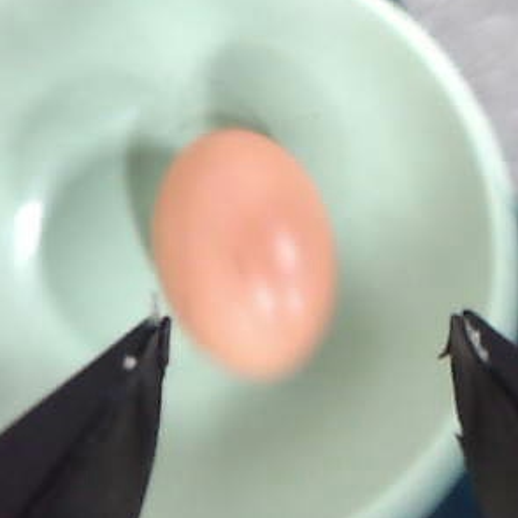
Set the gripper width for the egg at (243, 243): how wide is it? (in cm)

4.5

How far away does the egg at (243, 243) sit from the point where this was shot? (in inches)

7.7

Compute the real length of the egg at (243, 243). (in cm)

6.4

